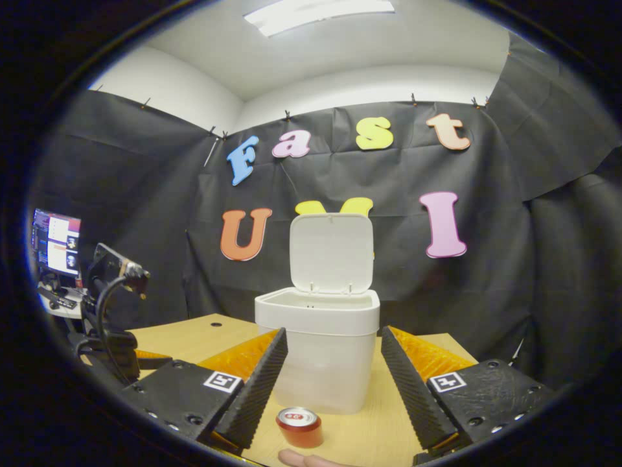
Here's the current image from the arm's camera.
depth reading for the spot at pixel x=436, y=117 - 0.754 metres
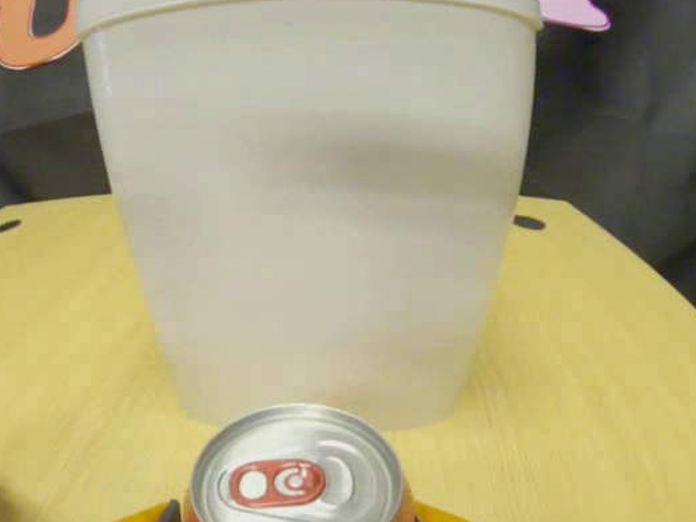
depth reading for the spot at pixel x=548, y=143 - 0.656 metres
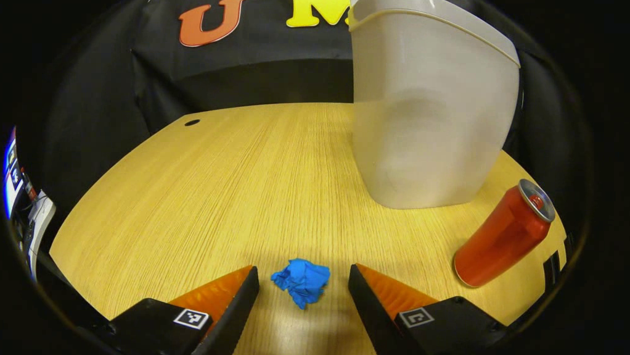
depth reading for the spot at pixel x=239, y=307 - 0.081 metres
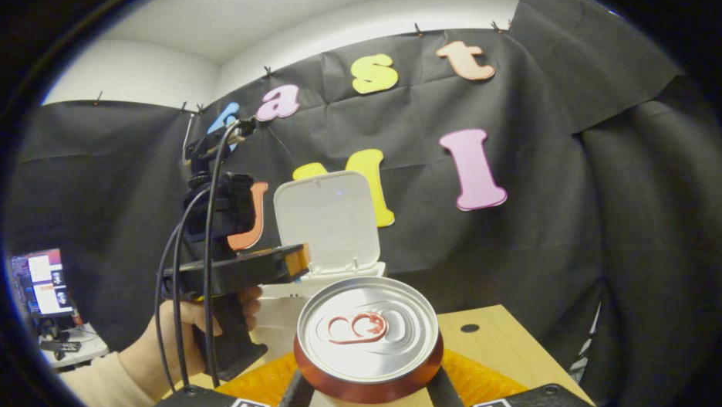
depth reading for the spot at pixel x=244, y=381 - 0.074 metres
